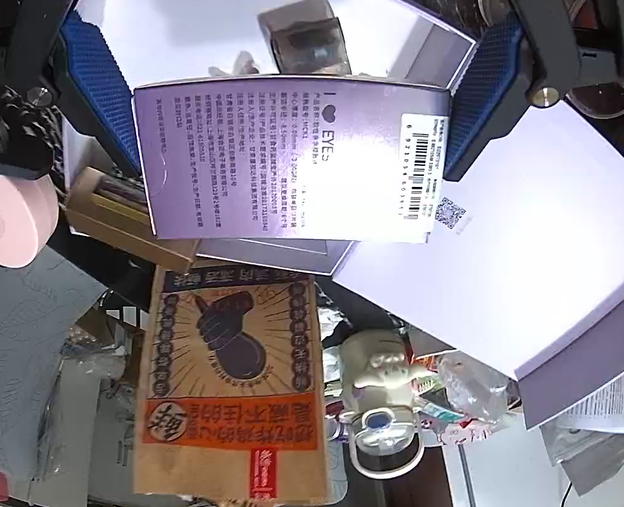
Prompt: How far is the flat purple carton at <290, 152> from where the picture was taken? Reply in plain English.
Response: The distance from the camera to the flat purple carton at <290, 152> comes out to 0.103 meters.

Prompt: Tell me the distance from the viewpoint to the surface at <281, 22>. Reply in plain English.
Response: From the lens, the surface at <281, 22> is about 0.215 meters away.

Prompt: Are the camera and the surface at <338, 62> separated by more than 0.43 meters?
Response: No

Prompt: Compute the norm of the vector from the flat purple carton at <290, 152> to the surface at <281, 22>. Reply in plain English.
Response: As the crow flies, the flat purple carton at <290, 152> to the surface at <281, 22> is 0.167 meters.

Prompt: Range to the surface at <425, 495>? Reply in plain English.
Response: The surface at <425, 495> has a depth from the camera of 2.998 meters.

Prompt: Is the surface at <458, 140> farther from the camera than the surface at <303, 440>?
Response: No

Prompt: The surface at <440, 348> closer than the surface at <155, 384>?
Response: No

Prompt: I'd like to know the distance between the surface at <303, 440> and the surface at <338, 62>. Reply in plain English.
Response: The estimated distance from the surface at <338, 62> to the surface at <303, 440> is 0.256 meters.

